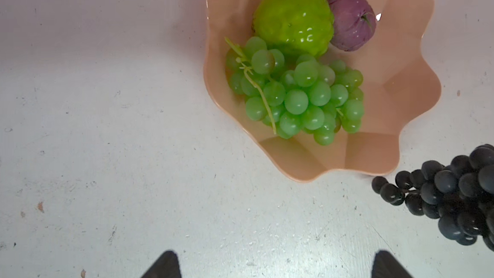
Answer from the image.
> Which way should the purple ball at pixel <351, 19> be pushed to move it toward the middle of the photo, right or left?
left
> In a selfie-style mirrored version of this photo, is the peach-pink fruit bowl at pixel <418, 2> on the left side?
yes
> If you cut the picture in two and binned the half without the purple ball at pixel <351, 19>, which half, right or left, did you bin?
left
